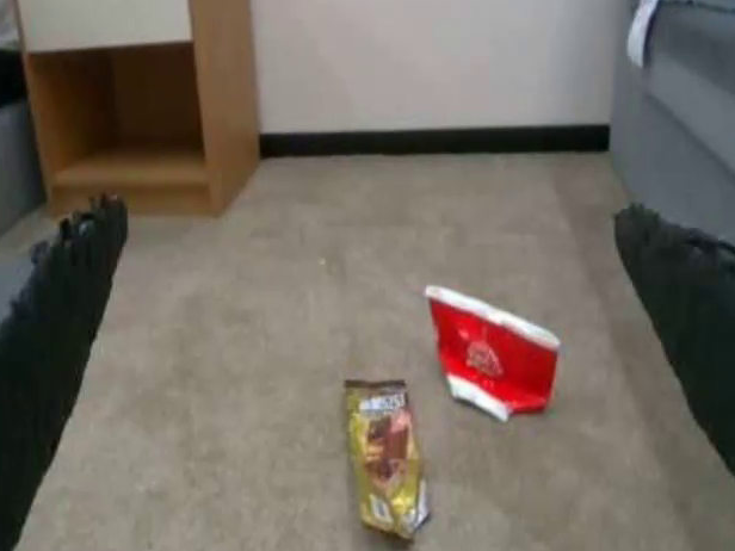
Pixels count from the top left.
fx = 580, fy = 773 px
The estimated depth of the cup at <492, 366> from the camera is 0.718 meters.
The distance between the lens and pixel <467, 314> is 0.708 meters.
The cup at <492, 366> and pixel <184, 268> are 0.577 meters apart.
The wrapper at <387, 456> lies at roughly 0.653 meters from the camera.
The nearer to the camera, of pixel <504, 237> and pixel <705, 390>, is pixel <705, 390>.
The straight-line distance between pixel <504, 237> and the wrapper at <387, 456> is 0.507 meters.
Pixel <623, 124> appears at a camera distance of 1.203 meters.
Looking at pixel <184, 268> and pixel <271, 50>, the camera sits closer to pixel <184, 268>.
